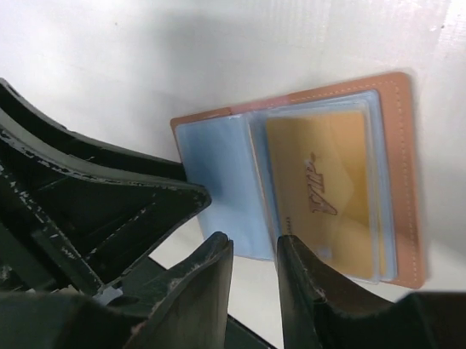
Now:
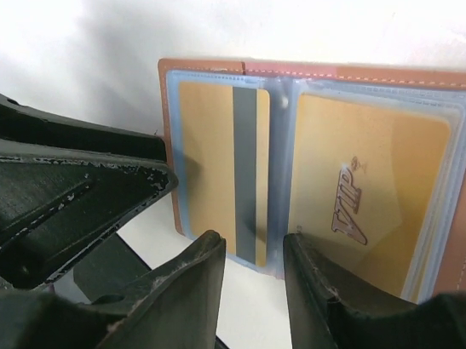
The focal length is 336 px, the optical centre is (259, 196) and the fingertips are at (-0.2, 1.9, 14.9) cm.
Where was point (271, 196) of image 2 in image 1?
[265, 198]
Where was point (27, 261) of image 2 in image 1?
[105, 260]
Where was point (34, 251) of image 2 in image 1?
[109, 251]
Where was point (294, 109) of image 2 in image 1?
[265, 130]
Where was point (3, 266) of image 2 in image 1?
[93, 263]
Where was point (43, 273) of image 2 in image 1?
[114, 269]
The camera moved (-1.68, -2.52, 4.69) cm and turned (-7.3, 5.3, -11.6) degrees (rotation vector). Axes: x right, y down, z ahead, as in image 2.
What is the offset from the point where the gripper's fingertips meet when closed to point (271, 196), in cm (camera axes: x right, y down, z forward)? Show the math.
In image 1: (265, 198)
Lens distortion: small
Without the rotation = (265, 198) rotated by (7.3, -5.3, 11.6) degrees = (238, 153)
Parallax in y = 153 - 196 = -43 px
Pixels from centre = 153 - 196 = -43 px
Depth = (focal length * move down - pixels from centre * move ahead) / parallax = (336 * (-2.52) - (-43) * 4.69) / (-43) = (-846.72 - (-201.67)) / (-43) = -645.05 / (-43) = 15.0 cm
Right of the camera = (x - centre x) * depth / focal length = (271 - 259) * 15.0 / 336 = 0.5 cm
Down from the camera = (y - centre y) * depth / focal length = (196 - 196) * 15.0 / 336 = 0.0 cm
From the fingertips = (right, down, depth) - fingertips = (0.5, 0.0, 15.0) - (-0.2, 1.9, 14.9) = (0.7, -1.9, 0.1) cm
Between the fingers? maybe
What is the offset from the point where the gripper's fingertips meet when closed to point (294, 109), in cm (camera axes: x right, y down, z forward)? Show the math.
In image 1: (265, 130)
Lens distortion: small
Without the rotation = (265, 130) rotated by (7.3, -5.3, 11.6) degrees = (252, 84)
Parallax in x = 252 - 294 = -42 px
Pixels from centre = 252 - 259 = -7 px
Depth = (focal length * move right - pixels from centre * move ahead) / parallax = (336 * (-1.68) - (-7) * 4.69) / (-42) = (-564.48 - (-32.83)) / (-42) = -531.65 / (-42) = 12.7 cm
Right of the camera = (x - centre x) * depth / focal length = (294 - 259) * 12.7 / 336 = 1.3 cm
Down from the camera = (y - centre y) * depth / focal length = (109 - 196) * 12.7 / 336 = -3.3 cm
From the fingertips = (right, down, depth) - fingertips = (1.3, -3.3, 12.7) - (-0.2, 1.9, 14.9) = (1.5, -5.2, -2.2) cm
Between the fingers? no
